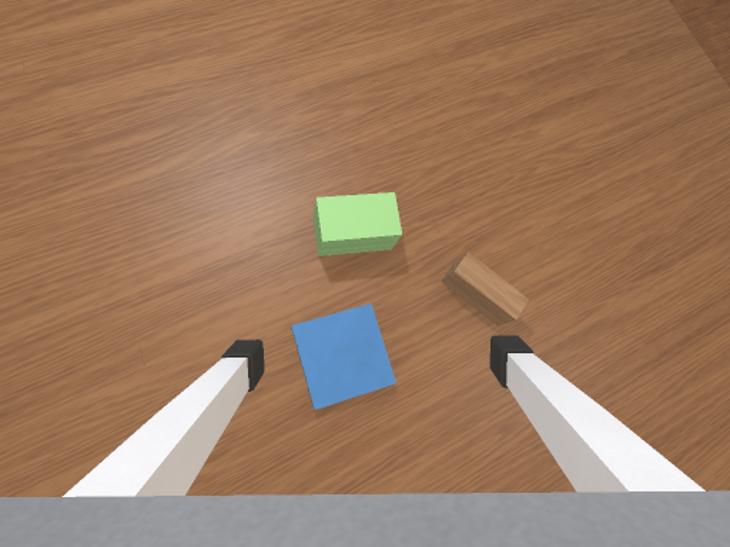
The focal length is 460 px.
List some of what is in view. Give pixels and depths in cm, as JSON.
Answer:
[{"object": "block", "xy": [357, 224], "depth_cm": 39.4}, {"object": "tile", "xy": [342, 355], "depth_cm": 39.7}]

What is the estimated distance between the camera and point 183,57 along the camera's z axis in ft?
1.488

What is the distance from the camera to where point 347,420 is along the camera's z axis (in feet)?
1.289

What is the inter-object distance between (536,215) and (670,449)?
25.6 cm

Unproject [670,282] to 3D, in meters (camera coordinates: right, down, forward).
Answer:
(0.322, 0.010, 0.485)

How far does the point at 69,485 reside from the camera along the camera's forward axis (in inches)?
13.64

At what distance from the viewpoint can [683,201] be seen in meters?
0.516

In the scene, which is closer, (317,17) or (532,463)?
(532,463)

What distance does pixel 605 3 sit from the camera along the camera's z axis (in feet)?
1.883

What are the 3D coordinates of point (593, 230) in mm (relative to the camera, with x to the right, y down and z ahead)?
(241, -46, 486)

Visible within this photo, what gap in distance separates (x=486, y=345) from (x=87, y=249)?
363 mm

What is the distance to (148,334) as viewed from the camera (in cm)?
38.3

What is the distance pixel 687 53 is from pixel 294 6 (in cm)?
48.7

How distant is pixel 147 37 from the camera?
0.452 meters

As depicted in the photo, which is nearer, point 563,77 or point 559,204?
point 559,204

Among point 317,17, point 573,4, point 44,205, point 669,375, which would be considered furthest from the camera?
point 573,4

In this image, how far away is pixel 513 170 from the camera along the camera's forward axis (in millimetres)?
487

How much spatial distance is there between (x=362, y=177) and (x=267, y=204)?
97mm
